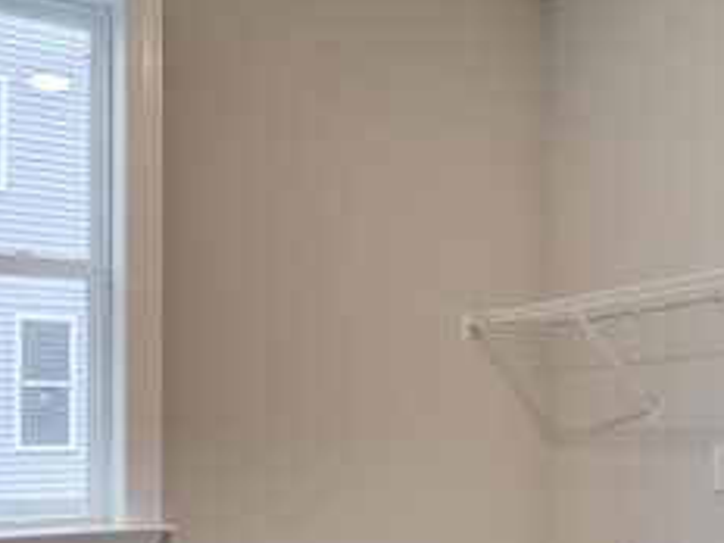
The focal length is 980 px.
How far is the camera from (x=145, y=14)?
8.07ft

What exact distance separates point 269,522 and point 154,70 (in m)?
1.11

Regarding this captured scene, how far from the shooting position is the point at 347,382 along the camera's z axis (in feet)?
8.47

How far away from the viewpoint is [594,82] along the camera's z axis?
282cm

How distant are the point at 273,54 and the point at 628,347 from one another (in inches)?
46.5

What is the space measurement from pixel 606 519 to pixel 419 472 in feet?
1.75

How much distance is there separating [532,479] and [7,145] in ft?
5.28

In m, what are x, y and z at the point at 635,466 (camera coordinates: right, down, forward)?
(0.73, 0.52, 2.50)

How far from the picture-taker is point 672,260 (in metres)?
2.47

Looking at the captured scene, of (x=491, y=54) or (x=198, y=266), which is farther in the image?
(x=491, y=54)

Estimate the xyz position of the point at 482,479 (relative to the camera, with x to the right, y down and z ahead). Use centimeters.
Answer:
(34, 59, 273)

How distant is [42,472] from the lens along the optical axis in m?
2.33

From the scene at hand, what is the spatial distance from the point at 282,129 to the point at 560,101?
0.88m

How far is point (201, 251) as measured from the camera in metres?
2.45

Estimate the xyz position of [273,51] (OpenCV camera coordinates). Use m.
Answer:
(-0.21, -0.53, 2.61)

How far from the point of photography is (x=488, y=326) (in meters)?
2.77

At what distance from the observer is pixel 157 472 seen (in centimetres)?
231

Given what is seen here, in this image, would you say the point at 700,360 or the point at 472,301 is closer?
the point at 700,360

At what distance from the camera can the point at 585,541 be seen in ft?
8.73

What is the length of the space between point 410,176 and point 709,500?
1.17 m
